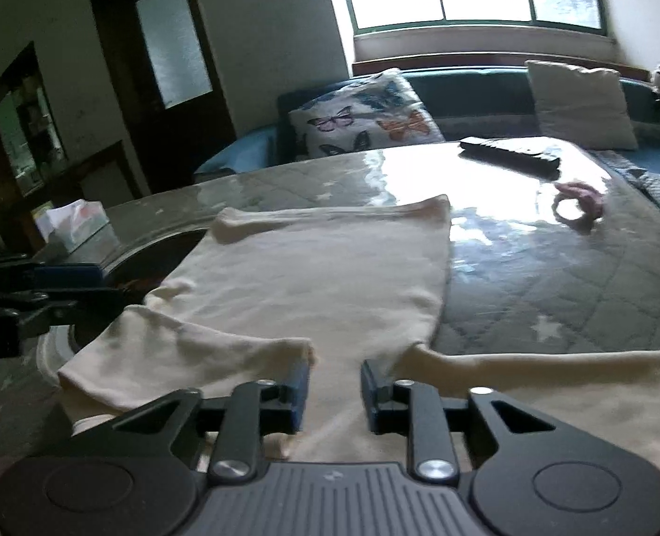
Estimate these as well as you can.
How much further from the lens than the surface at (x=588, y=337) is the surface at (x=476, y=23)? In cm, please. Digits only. 174.4
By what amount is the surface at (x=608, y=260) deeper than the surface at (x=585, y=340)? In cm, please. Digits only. 5.2
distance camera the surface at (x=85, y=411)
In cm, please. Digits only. 19.6
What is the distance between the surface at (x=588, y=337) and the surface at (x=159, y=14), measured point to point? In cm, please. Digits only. 295.9
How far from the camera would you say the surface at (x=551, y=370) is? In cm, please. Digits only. 15.6
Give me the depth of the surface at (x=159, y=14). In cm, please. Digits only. 187.0
